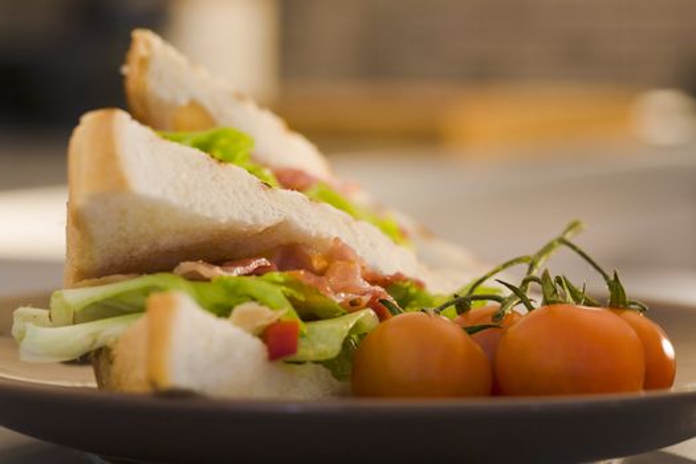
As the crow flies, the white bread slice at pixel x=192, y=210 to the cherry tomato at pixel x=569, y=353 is 86 mm.
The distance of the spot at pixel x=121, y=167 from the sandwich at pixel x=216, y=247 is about 44 mm.
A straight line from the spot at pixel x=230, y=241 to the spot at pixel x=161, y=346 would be 64 mm long.
